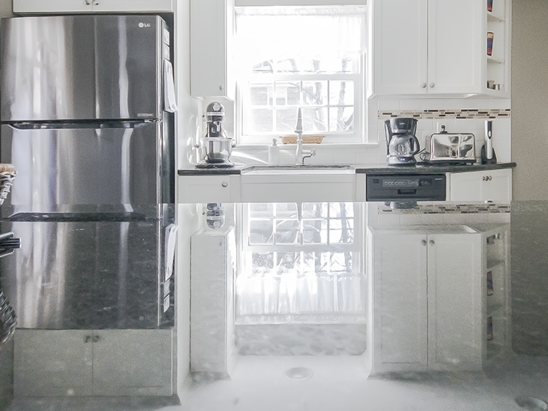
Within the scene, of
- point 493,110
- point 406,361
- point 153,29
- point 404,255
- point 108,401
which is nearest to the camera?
point 108,401

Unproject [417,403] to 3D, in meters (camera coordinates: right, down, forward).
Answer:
(0.06, 0.08, 0.21)

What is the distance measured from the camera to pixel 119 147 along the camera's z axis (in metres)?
3.10

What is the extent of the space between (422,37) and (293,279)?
3.38 meters

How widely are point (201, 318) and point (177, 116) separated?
318 cm

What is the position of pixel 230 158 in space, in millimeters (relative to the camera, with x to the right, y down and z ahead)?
(-329, -375, 3994)

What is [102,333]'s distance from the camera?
32 centimetres

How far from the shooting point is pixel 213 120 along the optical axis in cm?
360

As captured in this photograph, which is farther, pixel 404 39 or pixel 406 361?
pixel 404 39

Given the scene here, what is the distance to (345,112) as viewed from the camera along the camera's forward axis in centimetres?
414

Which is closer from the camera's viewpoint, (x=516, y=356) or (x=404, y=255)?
(x=516, y=356)

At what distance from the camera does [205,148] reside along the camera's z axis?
12.0 ft

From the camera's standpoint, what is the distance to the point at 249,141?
415 centimetres

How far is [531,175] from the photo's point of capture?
12.6 feet

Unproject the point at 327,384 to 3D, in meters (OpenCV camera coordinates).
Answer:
(0.02, 0.08, 0.24)

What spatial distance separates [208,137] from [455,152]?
1.76 metres

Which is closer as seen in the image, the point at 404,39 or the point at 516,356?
the point at 516,356

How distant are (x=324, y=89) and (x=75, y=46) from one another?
193cm

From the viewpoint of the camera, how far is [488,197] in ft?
11.3

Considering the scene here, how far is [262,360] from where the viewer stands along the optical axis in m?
0.27

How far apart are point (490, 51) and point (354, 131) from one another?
120cm

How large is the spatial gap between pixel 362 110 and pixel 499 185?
1.22 metres

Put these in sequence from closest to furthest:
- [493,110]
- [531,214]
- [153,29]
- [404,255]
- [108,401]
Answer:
[108,401] < [404,255] < [531,214] < [153,29] < [493,110]
